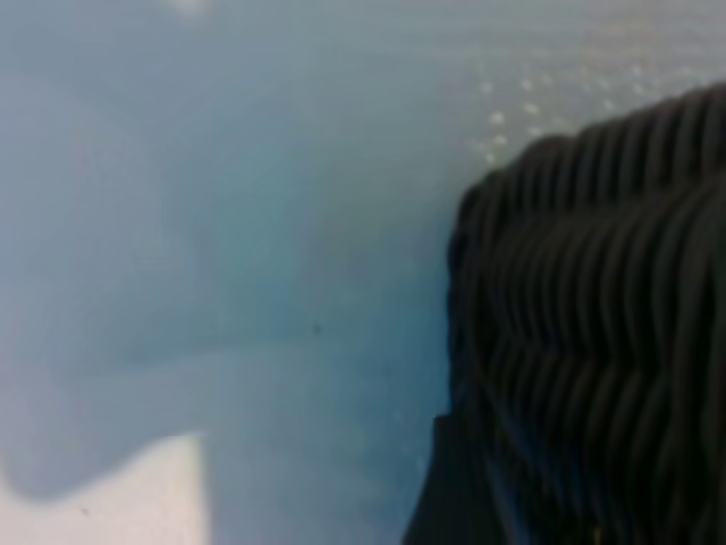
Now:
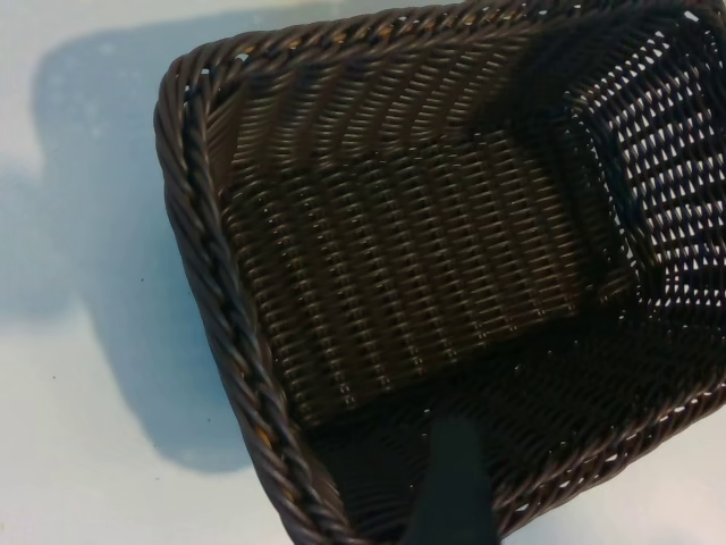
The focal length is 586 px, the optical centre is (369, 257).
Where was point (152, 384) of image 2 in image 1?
out of view
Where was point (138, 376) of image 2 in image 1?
out of view
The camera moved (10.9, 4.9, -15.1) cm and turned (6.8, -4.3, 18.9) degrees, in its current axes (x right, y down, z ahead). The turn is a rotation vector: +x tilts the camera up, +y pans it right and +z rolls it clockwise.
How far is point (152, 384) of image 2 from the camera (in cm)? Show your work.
Same point in image 1: out of view, so can't triangulate
Depth by eye ≈ 25.5 cm
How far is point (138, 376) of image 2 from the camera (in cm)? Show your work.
Same point in image 1: out of view, so can't triangulate
Depth by eye ≈ 25.3 cm
